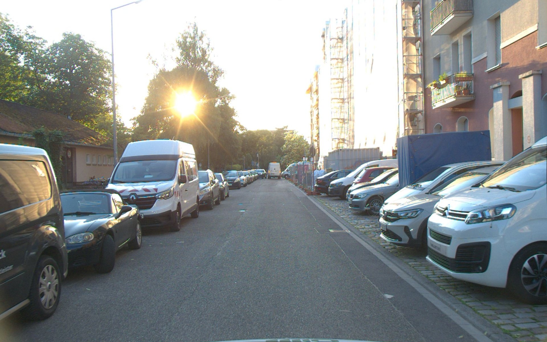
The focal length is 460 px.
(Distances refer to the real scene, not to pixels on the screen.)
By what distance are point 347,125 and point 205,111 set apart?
46.7 feet

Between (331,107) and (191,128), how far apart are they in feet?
49.5

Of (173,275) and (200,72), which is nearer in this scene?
(173,275)

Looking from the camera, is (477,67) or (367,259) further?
(477,67)

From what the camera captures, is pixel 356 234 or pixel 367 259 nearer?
pixel 367 259

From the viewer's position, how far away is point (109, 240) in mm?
7033

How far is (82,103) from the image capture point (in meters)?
46.1

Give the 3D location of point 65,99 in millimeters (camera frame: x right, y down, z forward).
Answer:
(-21004, -6414, 45360)

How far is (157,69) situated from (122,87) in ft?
26.8

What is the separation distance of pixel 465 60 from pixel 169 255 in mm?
17988

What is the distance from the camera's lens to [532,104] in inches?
606

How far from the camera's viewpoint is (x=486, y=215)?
204 inches

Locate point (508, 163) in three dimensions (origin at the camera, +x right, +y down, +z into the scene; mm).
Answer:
(3462, -67, 6894)

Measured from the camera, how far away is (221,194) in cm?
2150

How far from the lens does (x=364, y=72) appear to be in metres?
37.2

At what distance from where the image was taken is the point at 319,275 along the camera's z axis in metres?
6.91

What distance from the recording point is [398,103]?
2735 cm

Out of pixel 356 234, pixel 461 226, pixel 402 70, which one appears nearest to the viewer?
pixel 461 226

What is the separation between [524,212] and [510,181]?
3.35 feet

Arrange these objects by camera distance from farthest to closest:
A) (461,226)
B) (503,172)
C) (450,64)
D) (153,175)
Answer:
1. (450,64)
2. (153,175)
3. (503,172)
4. (461,226)

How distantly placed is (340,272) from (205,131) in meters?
37.6

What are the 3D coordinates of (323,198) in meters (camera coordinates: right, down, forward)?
(2.47, 1.54, 24.81)

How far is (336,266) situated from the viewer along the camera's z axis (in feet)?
24.8
